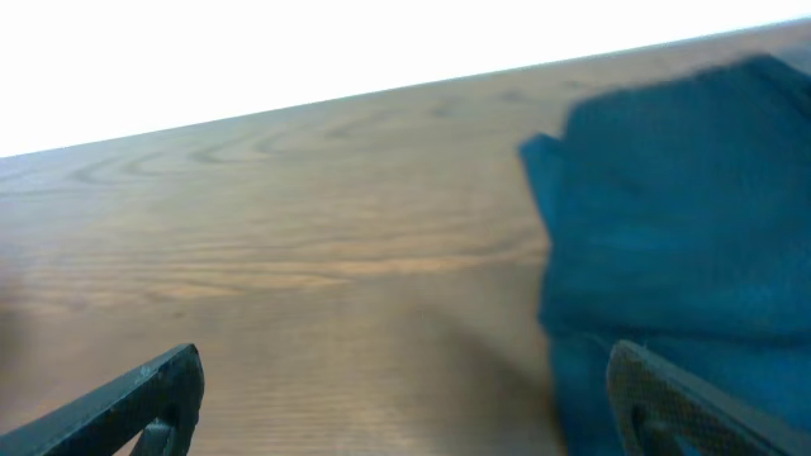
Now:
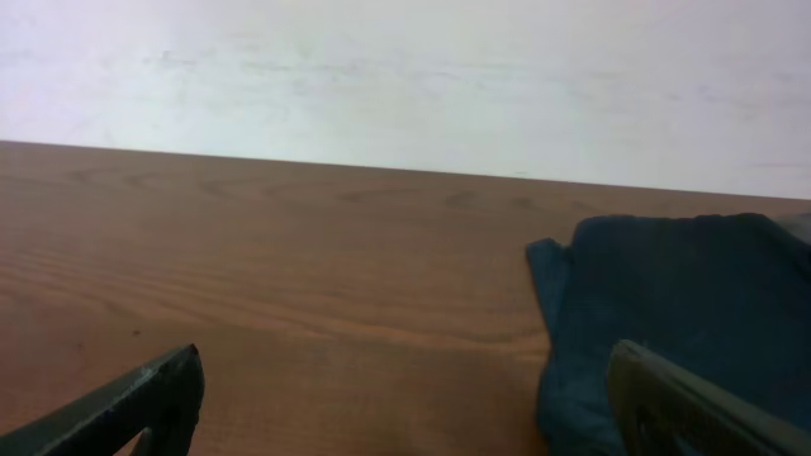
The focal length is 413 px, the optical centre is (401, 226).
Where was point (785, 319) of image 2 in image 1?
[781, 167]
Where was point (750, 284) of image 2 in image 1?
[748, 136]
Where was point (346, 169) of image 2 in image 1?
[327, 103]
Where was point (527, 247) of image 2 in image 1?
[519, 147]
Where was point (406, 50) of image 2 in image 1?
out of view
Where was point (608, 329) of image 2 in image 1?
[603, 217]
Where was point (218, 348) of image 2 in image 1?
[250, 313]
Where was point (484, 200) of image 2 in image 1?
[471, 104]
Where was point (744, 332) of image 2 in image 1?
[738, 190]
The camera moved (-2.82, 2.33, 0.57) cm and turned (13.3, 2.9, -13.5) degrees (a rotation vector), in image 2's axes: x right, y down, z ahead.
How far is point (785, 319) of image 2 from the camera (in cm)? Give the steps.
In image 1: (781, 167)
Lens distortion: small
Corrected for the turn = (781, 167) rotated by (-13.3, -2.9, 13.5) degrees = (743, 349)
Disparity in x = 743 - 785 = -42 px
Pixels from centre = 743 - 401 = 342 px
Depth = (focal length * move right - pixels from centre * move ahead) / disparity = (413 * (-2.82) - 342 * 0.57) / (-42) = (-1164.66 - 194.94) / (-42) = -1359.6 / (-42) = 32.4 cm
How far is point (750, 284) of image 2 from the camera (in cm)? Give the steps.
In image 1: (748, 136)
Lens distortion: small
Corrected for the turn = (748, 136) rotated by (-13.3, -2.9, 13.5) degrees = (713, 311)
Disparity in x = 713 - 750 = -37 px
Pixels from centre = 713 - 401 = 312 px
Depth = (focal length * move right - pixels from centre * move ahead) / disparity = (413 * (-2.82) - 312 * 0.57) / (-37) = (-1164.66 - 177.84) / (-37) = -1342.5 / (-37) = 36.3 cm
